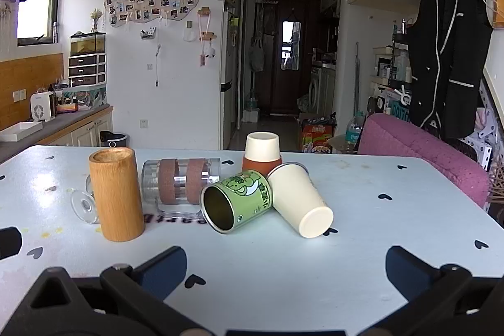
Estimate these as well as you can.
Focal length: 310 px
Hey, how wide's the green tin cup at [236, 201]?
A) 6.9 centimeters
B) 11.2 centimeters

A

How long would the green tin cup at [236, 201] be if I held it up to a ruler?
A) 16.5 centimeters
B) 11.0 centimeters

B

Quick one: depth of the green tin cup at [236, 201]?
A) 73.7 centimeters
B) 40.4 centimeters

B

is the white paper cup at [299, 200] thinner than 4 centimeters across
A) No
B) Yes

A

